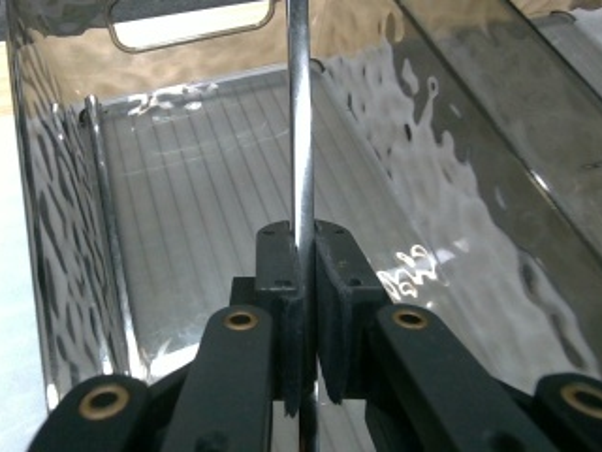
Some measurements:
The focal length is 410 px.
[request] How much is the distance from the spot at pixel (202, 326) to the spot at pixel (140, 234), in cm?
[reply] 5.5 cm.
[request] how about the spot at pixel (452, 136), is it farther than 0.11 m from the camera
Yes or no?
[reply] Yes.
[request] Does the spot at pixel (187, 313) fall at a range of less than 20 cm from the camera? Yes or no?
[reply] Yes.
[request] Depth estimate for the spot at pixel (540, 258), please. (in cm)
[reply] 14.4 cm.
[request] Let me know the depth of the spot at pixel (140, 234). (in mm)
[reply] 189 mm.
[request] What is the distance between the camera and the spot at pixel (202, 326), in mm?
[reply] 171 mm.
